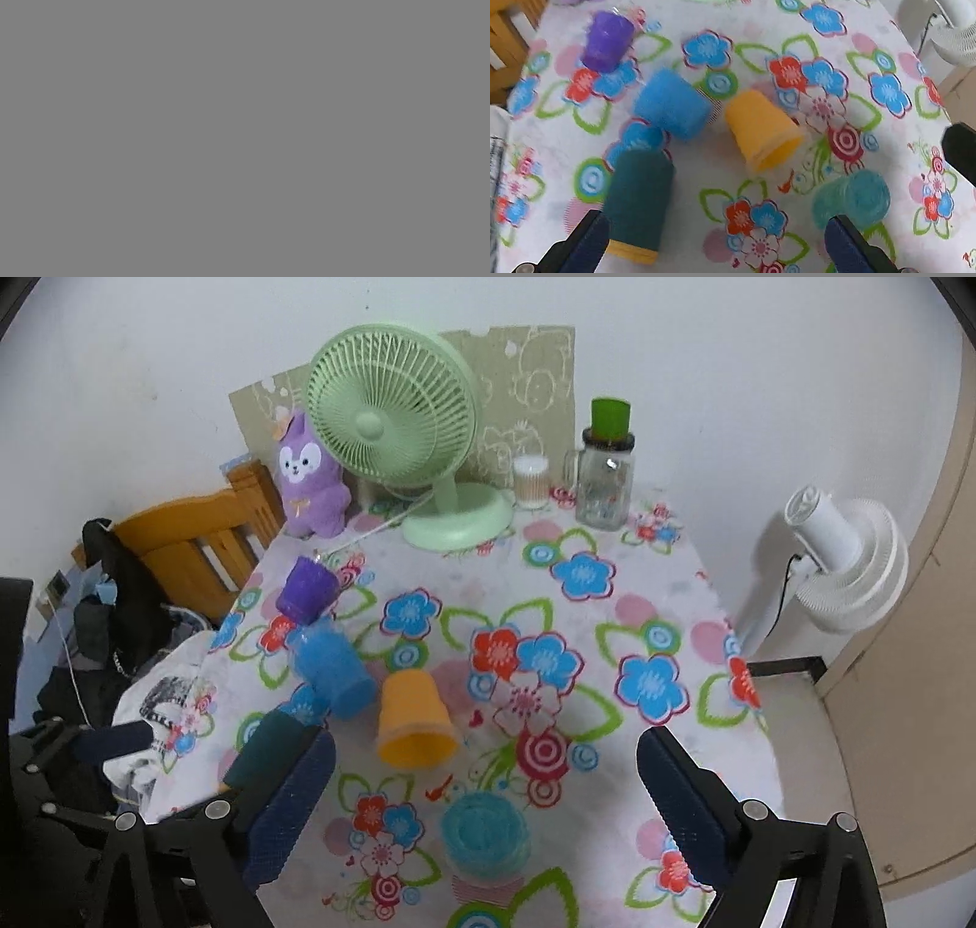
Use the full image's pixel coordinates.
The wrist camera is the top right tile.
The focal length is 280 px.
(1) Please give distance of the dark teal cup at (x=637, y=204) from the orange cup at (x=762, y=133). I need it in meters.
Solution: 0.138 meters
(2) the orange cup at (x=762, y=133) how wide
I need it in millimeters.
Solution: 62 millimeters
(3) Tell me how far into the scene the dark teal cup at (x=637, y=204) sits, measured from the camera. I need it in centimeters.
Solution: 24.6 centimeters
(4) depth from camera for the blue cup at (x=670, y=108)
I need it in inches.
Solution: 11.4 inches
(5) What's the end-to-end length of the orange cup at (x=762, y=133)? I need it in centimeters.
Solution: 9.5 centimeters
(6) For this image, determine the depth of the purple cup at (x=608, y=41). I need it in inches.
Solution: 13.5 inches
